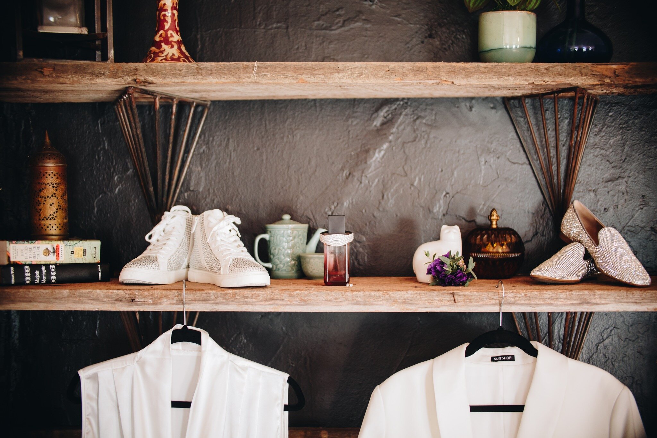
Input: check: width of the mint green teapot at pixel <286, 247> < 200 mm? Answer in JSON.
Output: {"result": true}
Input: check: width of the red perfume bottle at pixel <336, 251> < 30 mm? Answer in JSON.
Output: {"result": false}
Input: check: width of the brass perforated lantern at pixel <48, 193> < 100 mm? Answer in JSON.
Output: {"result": true}
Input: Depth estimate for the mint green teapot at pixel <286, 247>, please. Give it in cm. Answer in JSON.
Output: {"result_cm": 119.6}
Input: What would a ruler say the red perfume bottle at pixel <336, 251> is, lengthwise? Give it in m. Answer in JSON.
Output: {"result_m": 0.129}
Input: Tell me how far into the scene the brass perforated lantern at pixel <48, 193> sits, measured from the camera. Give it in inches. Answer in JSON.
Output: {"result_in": 46.9}
